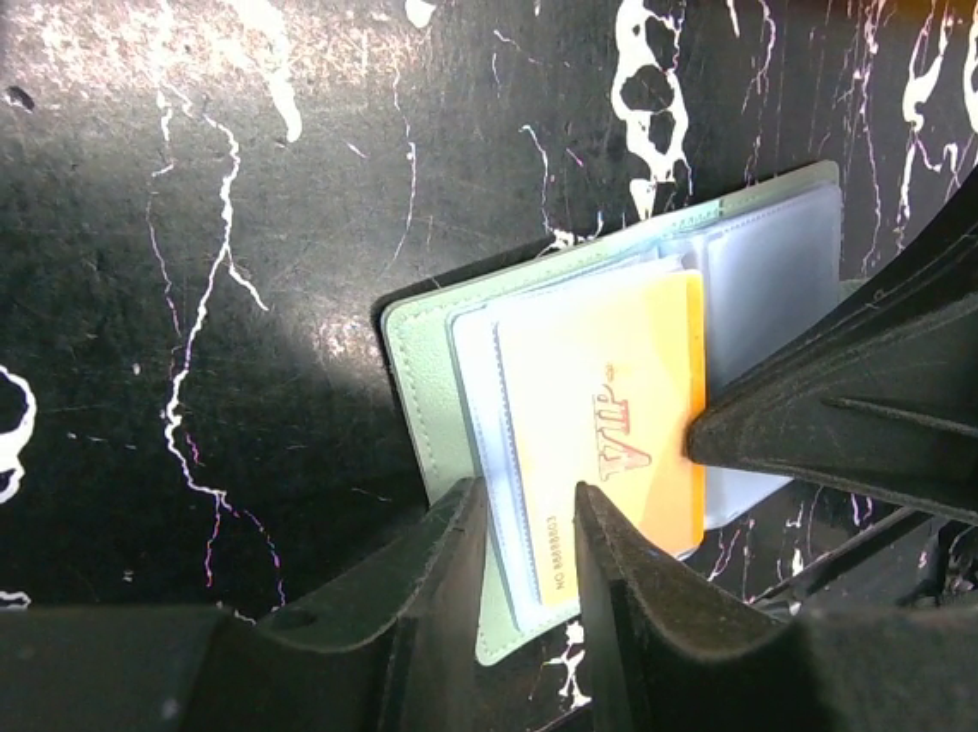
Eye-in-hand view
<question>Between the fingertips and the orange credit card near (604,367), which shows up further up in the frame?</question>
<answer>The orange credit card near (604,367)</answer>
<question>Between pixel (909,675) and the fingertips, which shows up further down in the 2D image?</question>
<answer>Pixel (909,675)</answer>
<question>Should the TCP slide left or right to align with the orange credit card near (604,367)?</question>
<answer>Right</answer>
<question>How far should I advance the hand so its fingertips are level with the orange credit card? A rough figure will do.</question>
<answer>~36 mm</answer>
